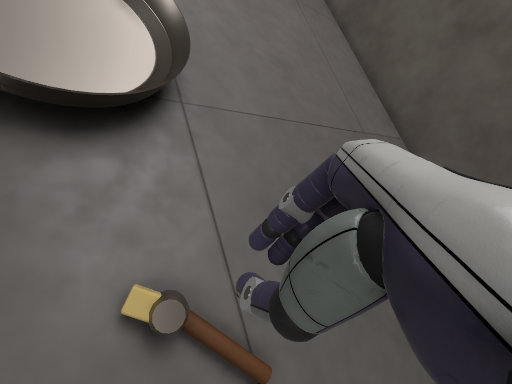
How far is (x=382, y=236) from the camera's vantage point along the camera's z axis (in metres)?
0.075

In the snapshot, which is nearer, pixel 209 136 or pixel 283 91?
pixel 209 136

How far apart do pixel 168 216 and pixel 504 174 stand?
3.627 ft

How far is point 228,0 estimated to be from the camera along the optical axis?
2.879ft

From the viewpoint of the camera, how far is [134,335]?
34.9 cm

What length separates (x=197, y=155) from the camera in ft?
1.747

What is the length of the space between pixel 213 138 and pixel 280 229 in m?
0.446

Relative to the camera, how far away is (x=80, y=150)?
0.413 m

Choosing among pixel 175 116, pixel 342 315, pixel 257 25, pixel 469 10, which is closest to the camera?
pixel 342 315

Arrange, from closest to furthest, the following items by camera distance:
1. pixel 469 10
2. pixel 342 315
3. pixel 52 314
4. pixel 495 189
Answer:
pixel 495 189 → pixel 342 315 → pixel 52 314 → pixel 469 10

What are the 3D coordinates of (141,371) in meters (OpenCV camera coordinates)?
(-0.138, 0.217, 0.337)

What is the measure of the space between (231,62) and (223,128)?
24.0cm

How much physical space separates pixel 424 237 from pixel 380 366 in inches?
25.01

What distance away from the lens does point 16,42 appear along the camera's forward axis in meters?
0.425

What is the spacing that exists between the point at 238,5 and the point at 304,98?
0.374 m

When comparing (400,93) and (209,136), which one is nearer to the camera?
(209,136)

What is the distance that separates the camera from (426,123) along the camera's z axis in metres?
1.123

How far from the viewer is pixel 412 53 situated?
115.2 centimetres

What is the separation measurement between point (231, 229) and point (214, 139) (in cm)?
19.6

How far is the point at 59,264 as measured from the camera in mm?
338

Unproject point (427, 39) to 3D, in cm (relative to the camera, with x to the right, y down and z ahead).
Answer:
(68.0, -60.5, 110.7)

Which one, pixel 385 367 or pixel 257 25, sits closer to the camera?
pixel 385 367

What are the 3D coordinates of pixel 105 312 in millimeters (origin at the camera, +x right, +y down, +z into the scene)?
(-185, 148, 343)
